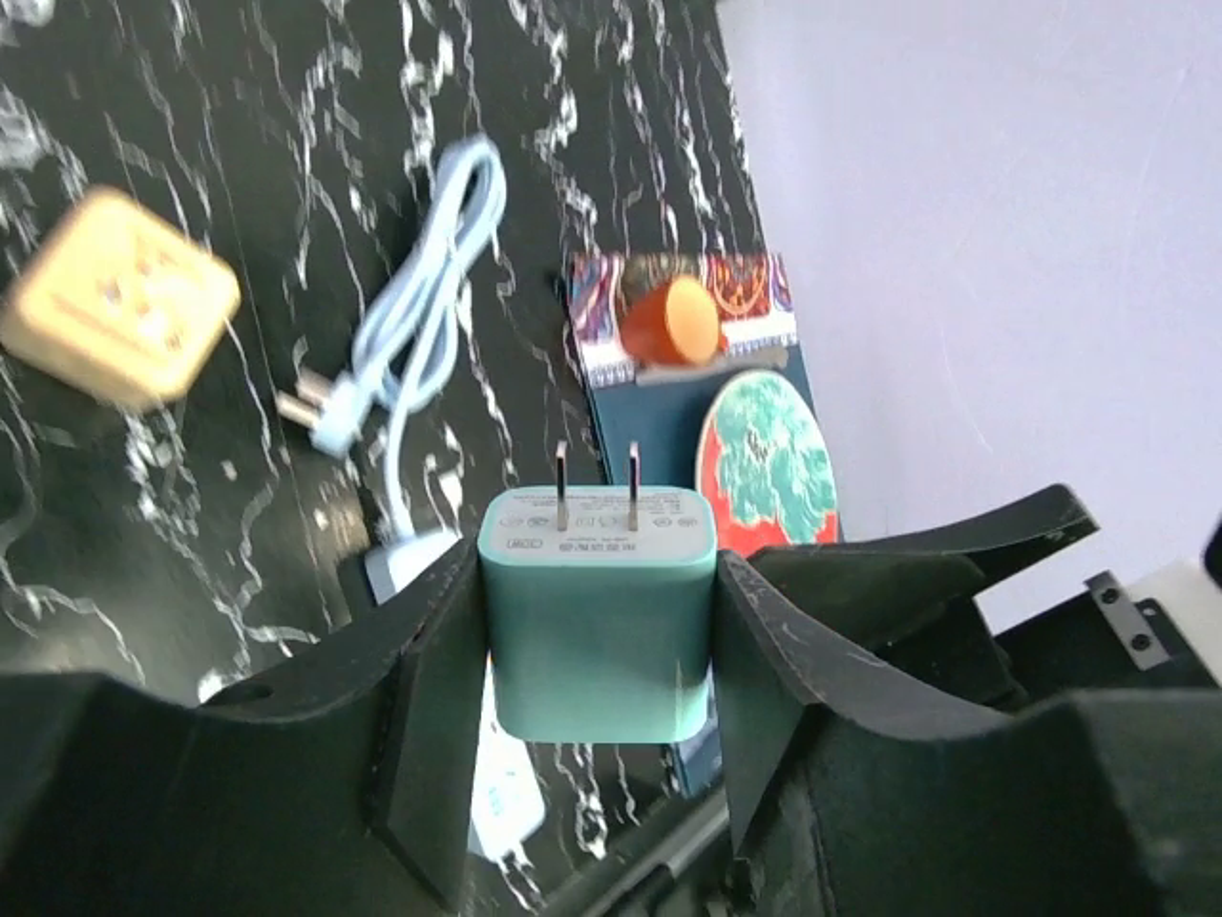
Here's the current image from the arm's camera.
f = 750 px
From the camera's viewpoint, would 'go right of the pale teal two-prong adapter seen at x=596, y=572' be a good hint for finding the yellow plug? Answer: No
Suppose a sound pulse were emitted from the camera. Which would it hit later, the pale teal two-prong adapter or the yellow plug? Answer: The yellow plug
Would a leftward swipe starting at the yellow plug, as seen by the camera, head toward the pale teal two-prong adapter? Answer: No
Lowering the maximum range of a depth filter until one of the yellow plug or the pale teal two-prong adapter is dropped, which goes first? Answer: The yellow plug
